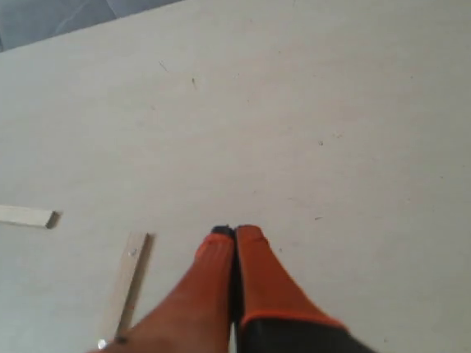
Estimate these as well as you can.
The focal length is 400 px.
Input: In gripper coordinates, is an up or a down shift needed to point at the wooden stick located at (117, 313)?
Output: down
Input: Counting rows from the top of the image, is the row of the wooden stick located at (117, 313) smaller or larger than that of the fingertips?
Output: larger
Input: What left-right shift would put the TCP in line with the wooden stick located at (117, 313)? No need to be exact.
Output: left: 10 centimeters
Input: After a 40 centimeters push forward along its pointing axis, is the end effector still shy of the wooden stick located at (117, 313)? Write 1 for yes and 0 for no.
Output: 0
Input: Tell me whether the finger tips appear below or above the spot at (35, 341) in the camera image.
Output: above
